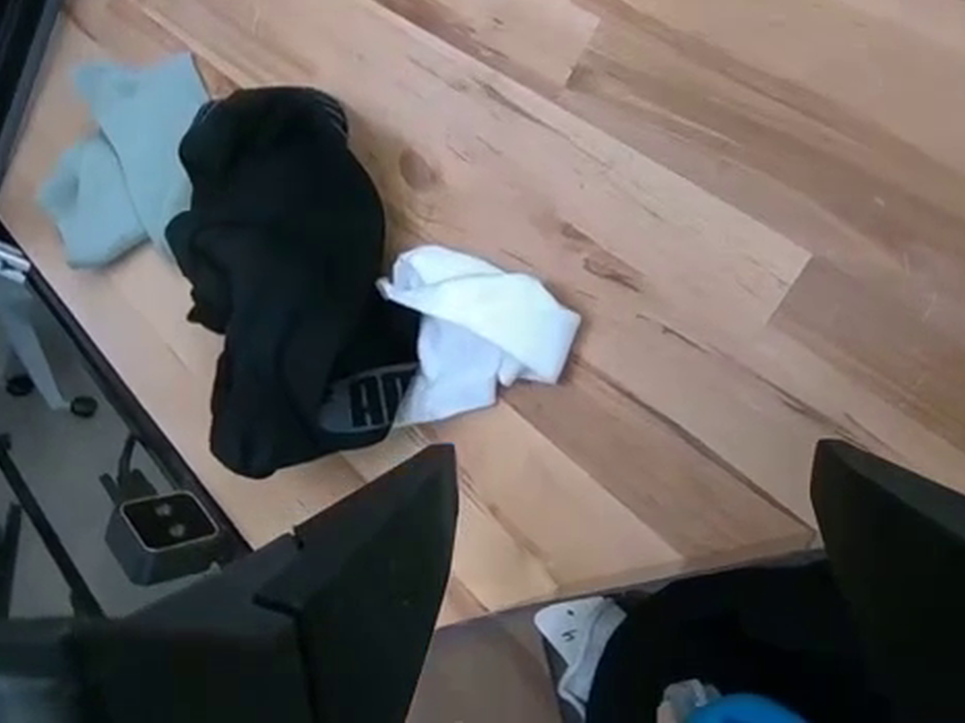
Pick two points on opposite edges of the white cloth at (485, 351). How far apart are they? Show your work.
Real size: about 7.3 cm
Opposite edges: (473, 256), (493, 404)
Size in the image = sqrt((493 - 473)^2 + (404 - 256)^2) = 149 px
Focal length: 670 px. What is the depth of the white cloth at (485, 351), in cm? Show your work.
Distance = focal length * real size / size in the image = 670 * 7.3 / 149 = 32.8 cm
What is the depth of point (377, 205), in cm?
35.7
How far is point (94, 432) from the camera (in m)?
2.133
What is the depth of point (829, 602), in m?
0.207
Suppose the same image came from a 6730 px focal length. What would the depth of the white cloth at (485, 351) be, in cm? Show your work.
Distance = focal length * real size / size in the image = 6730 * 7.3 / 149 = 329.7 cm
